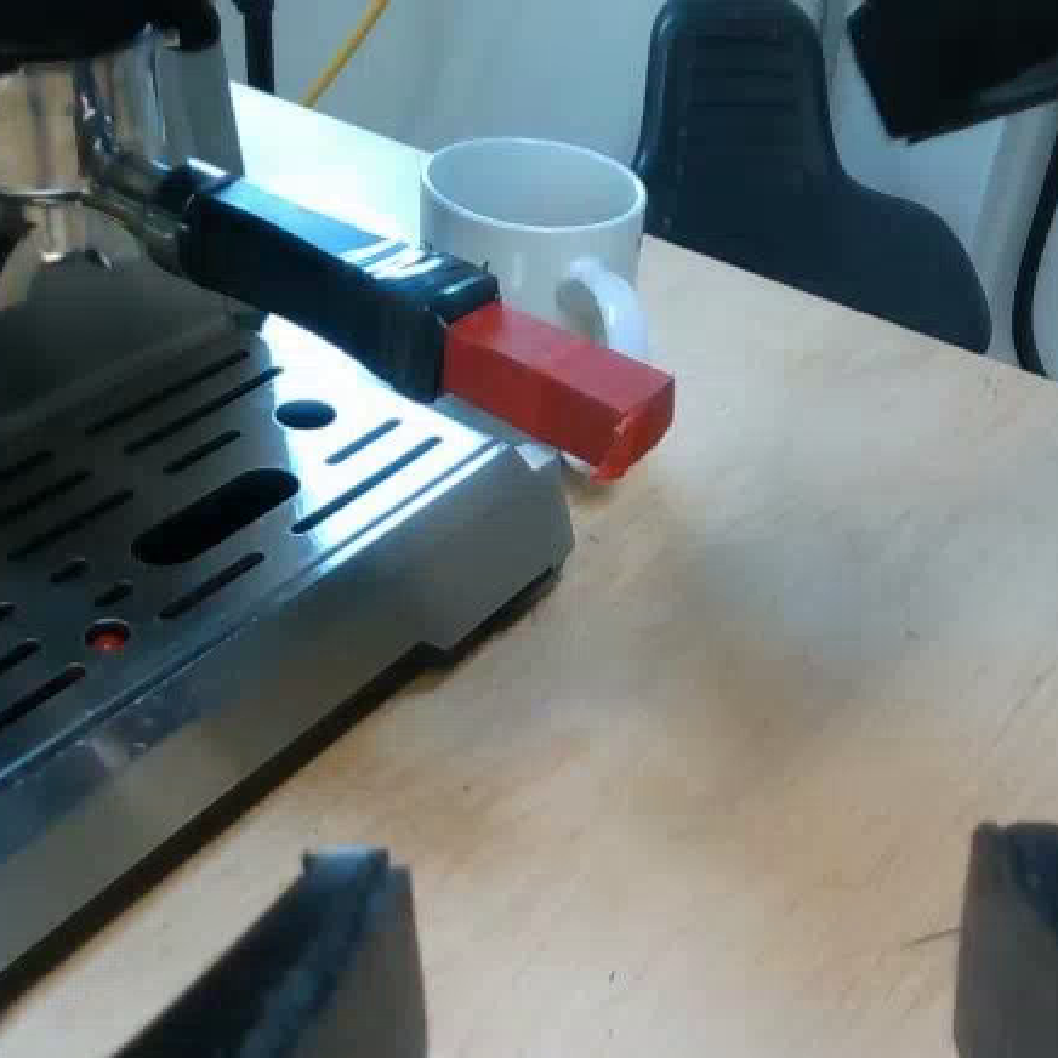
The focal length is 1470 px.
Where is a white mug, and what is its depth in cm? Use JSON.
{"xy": [539, 231], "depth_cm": 49.8}
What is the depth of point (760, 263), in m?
1.118
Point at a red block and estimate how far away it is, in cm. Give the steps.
Pixel: (561, 389)
Opposite edges: (457, 323), (657, 443)
Apparent size = √((657 − 457)² + (443 − 323)²) = 233 px
Physical size ≈ 4.9 cm
Distance = focal length × physical size ÷ apparent size = 1470 × 4.9 ÷ 233 = 30.9 cm
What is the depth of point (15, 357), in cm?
42.7
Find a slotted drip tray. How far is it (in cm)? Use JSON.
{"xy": [120, 583], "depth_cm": 38.6}
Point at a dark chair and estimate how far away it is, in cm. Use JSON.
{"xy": [787, 146], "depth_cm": 115.3}
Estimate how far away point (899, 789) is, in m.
0.442
